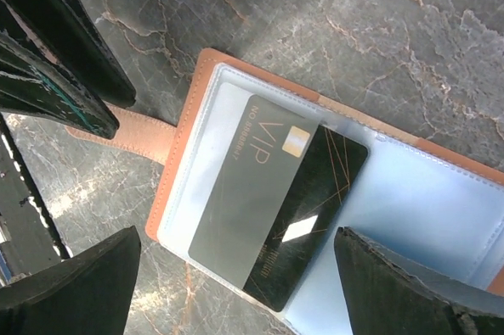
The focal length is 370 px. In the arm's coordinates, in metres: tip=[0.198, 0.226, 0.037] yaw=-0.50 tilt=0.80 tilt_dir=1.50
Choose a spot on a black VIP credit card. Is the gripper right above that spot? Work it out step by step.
Black VIP credit card: pixel (291, 163)
Going straight down, the gripper lands at: (253, 223)
Offset right in the image ≈ 0.016 m
Offset up in the image ≈ 0.028 m
Image right, in the arm's axes = (cos(yaw), sin(yaw)) = (cos(-0.50), sin(-0.50)) = (0.878, -0.479)
Image up, in the arm's axes = (-sin(yaw), cos(yaw)) = (0.479, 0.878)
Move = offset right × image right + offset up × image up = 0.016 × (0.878, -0.479) + 0.028 × (0.479, 0.878) = (0.027, 0.017) m
Target = tip + move = (0.198, 0.226) + (0.027, 0.017) = (0.225, 0.243) m
Distance to move = √(0.027² + 0.017²) = 0.032 m
Lined up (within 0.02 m)? 0.032 ≥ 0.02, so no
